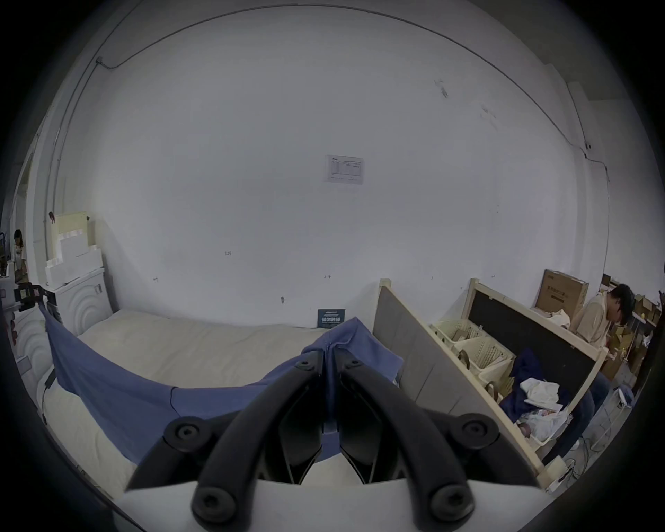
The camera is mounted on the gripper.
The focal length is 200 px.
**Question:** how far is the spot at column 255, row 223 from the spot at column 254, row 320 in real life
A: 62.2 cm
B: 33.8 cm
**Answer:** A

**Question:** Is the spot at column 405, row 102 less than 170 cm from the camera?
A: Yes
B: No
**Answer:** A

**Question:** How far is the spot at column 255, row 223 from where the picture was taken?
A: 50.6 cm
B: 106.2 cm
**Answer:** B

